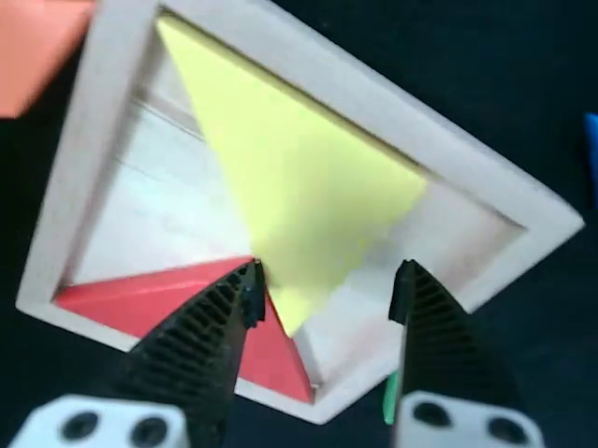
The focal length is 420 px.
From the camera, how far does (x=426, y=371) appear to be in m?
0.08

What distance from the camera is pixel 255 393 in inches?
6.98

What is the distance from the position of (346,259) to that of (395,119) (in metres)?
0.05

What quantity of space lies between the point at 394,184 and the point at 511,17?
4.7 centimetres

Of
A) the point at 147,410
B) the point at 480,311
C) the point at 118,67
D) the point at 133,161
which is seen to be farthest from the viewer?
the point at 480,311

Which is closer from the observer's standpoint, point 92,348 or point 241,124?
point 241,124

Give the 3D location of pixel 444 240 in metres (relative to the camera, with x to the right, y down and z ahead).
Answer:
(0.044, 0.005, 0.127)

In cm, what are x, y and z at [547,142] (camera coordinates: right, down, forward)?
(6.3, -2.1, 10.6)

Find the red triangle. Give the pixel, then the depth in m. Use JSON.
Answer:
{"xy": [159, 295], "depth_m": 0.143}

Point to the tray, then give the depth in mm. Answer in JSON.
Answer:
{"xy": [103, 140], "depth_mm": 113}

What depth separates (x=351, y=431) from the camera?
0.639 feet

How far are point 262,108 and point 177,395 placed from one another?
0.223 feet

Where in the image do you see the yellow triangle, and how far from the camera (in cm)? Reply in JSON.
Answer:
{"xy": [281, 187], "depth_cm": 12.0}

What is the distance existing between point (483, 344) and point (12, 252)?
0.14 meters

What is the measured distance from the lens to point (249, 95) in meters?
0.10

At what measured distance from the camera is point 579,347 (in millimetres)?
150

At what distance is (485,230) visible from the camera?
0.12 metres

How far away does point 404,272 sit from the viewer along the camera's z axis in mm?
113

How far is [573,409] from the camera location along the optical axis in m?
0.17

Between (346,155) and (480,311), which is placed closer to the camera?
(346,155)
